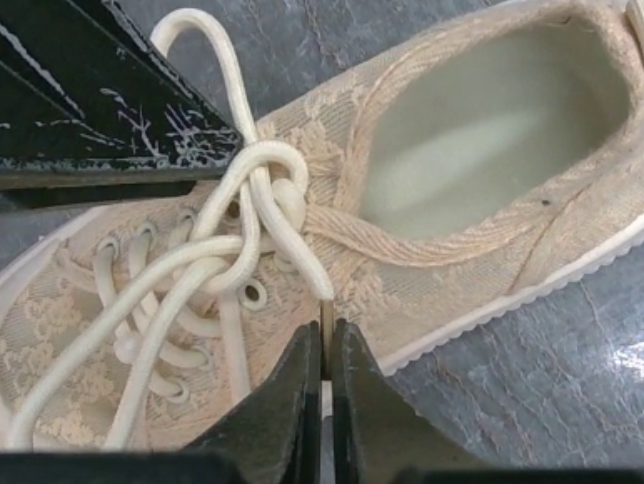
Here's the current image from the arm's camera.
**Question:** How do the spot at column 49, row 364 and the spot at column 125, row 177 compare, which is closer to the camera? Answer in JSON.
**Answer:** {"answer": "spot at column 125, row 177"}

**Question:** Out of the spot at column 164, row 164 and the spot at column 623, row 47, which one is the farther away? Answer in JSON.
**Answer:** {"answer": "spot at column 164, row 164"}

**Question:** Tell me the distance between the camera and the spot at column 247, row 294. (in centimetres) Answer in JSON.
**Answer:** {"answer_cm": 16.9}

